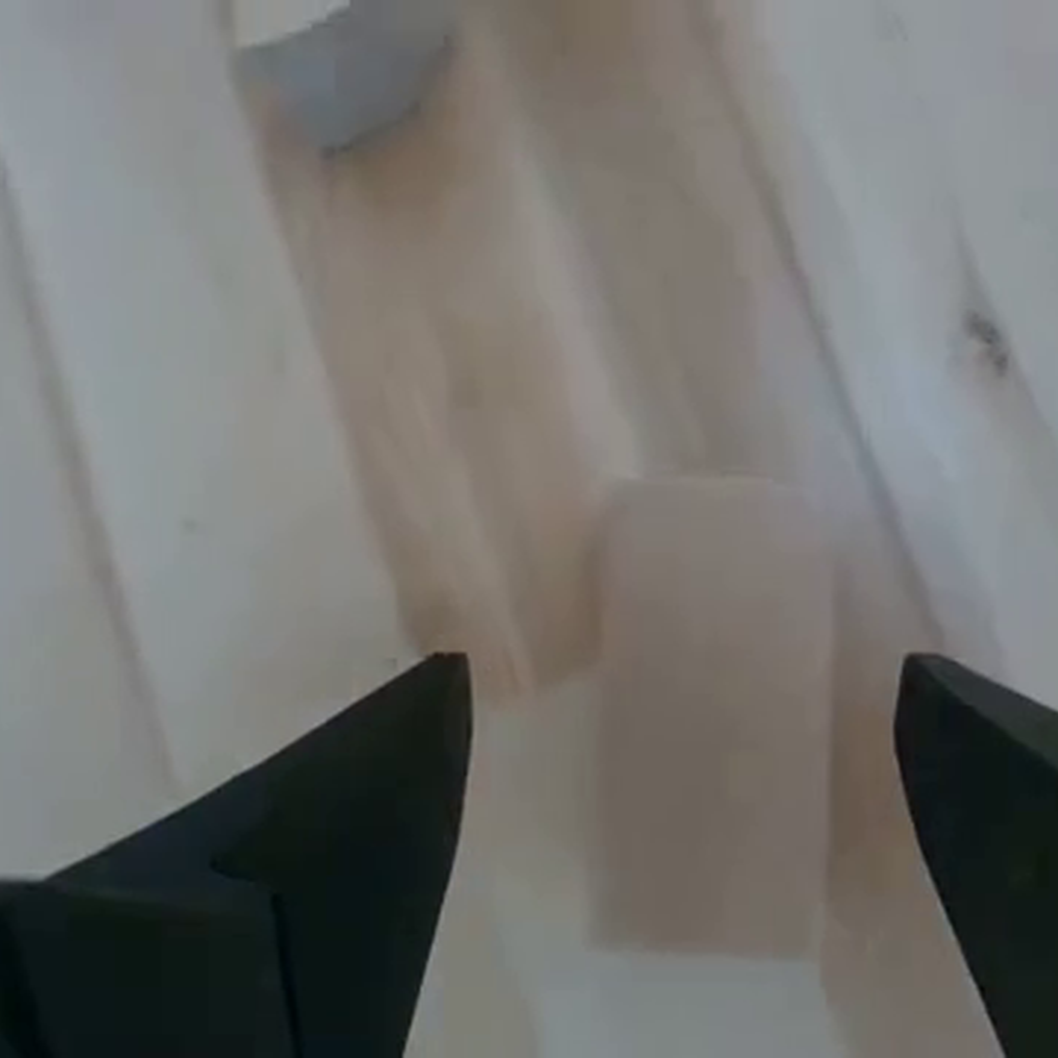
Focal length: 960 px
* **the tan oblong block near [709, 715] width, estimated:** 35 mm
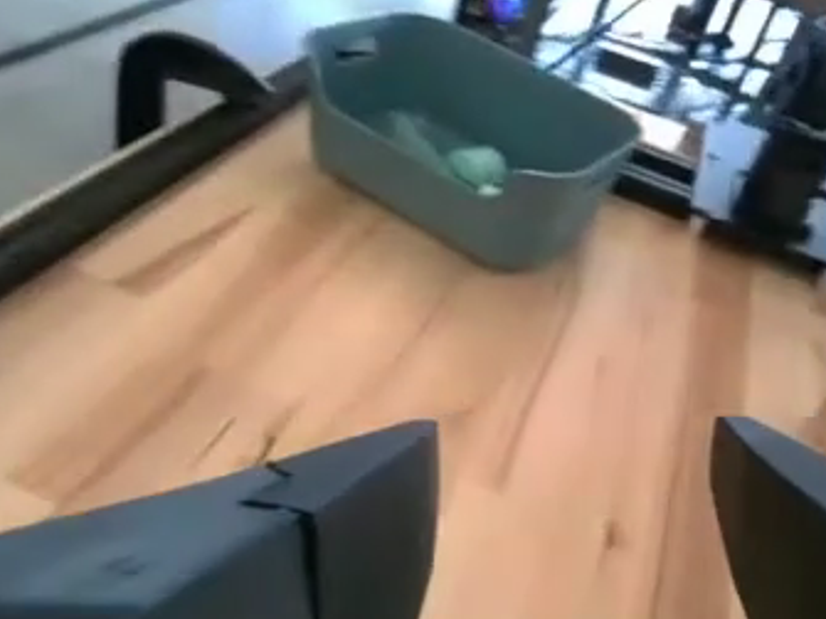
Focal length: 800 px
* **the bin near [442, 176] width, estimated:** 209 mm
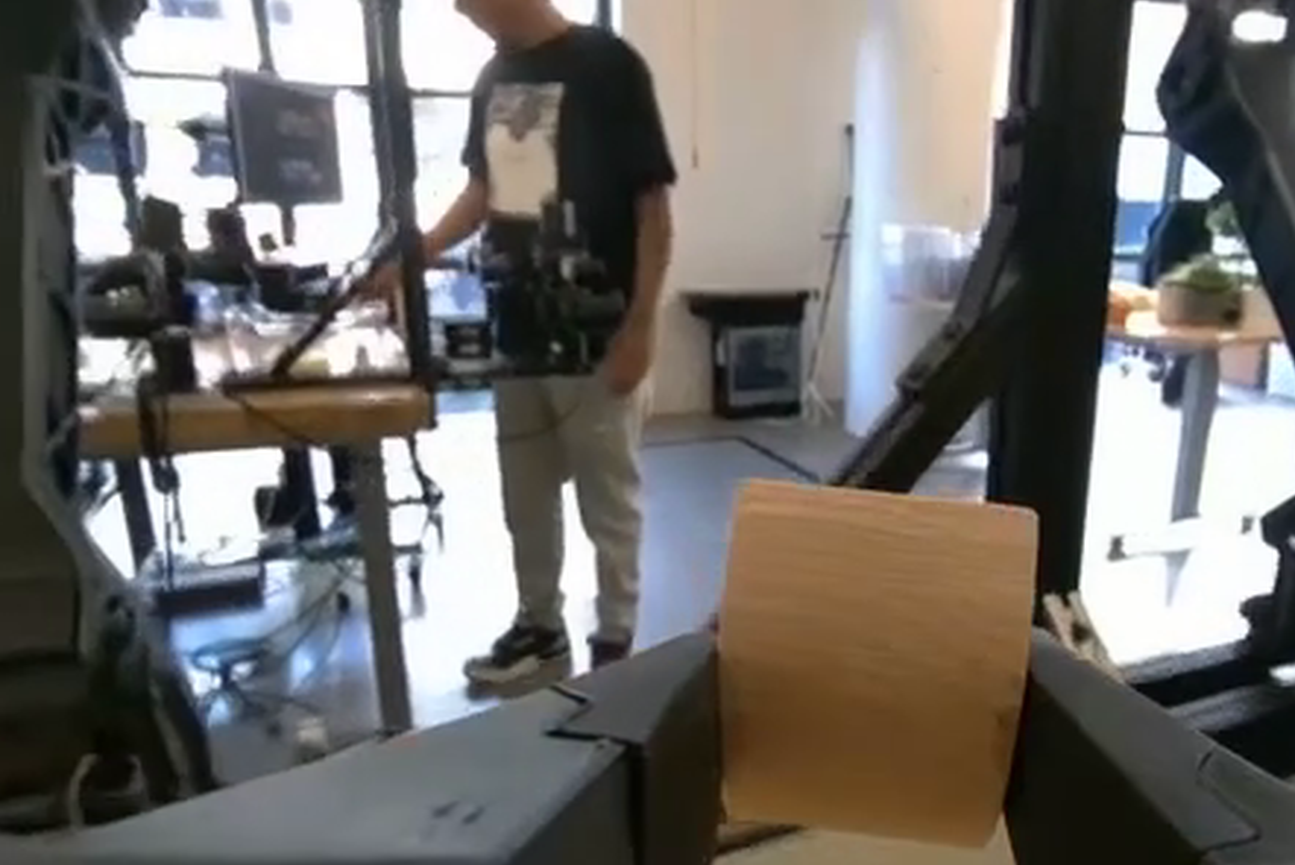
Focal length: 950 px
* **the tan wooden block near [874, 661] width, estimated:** 31 mm
